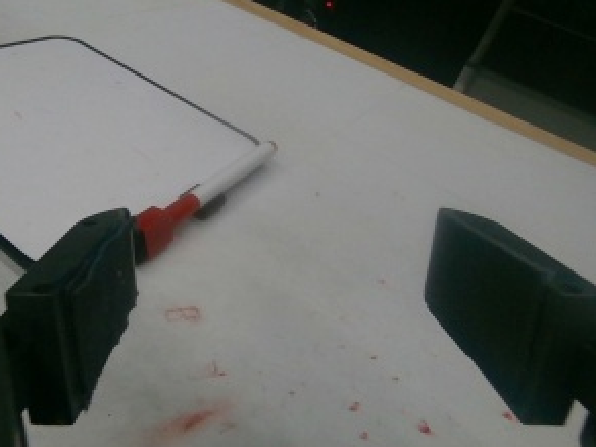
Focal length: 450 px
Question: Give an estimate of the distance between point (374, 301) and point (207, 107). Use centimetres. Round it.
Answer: 18

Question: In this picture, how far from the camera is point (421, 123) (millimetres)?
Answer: 377

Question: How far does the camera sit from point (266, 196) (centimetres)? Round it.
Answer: 25

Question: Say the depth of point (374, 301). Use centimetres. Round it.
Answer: 21

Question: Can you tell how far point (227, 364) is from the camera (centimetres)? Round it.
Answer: 17

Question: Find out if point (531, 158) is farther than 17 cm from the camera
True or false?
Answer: True.

